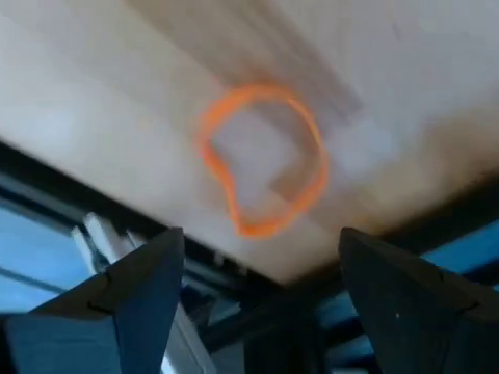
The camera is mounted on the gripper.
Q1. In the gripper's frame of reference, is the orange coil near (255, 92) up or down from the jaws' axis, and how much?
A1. 4.5 cm up.

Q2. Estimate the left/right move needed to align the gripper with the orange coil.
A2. 0.4 cm to the left.

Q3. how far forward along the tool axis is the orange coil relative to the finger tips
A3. 1.5 cm.

